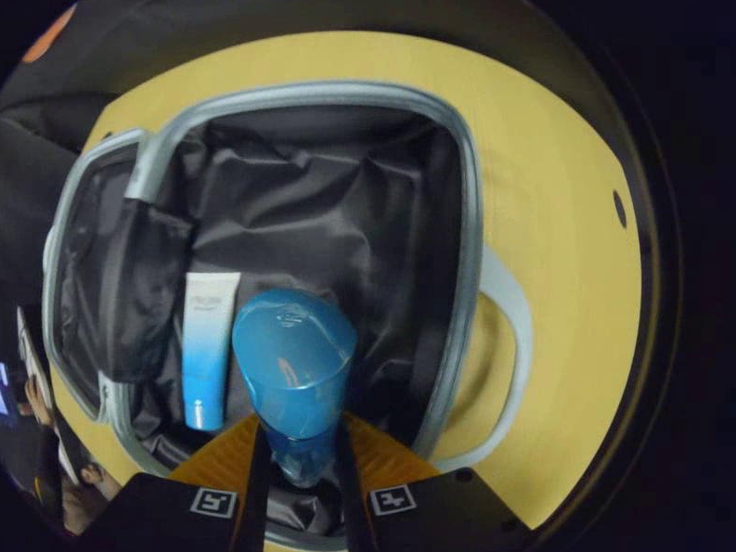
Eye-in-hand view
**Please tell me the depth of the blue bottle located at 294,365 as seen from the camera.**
7.3 centimeters

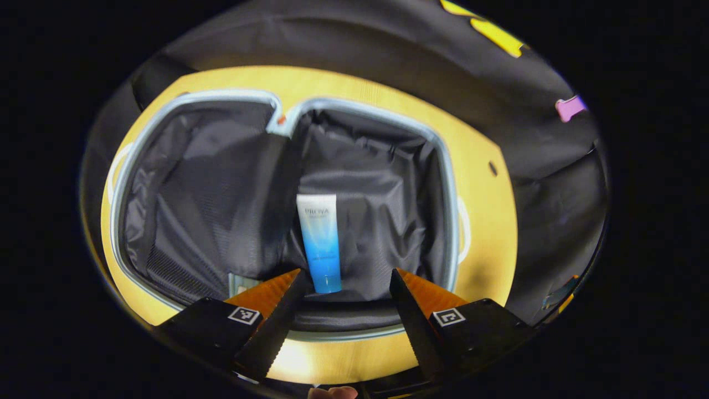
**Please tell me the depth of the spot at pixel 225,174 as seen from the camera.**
15.5 centimeters

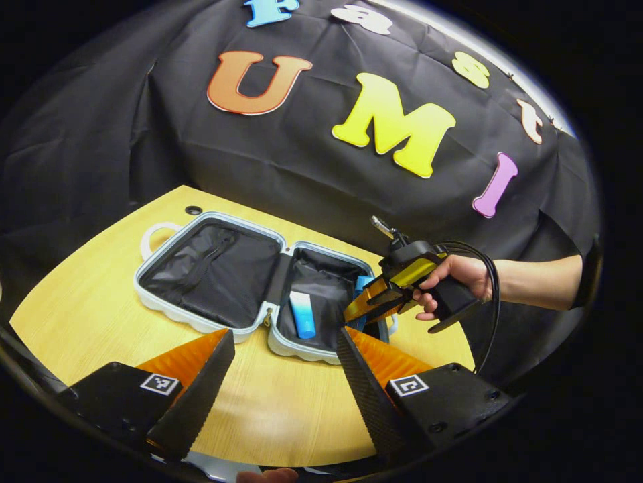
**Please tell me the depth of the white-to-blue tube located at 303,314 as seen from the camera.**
37.5 centimeters

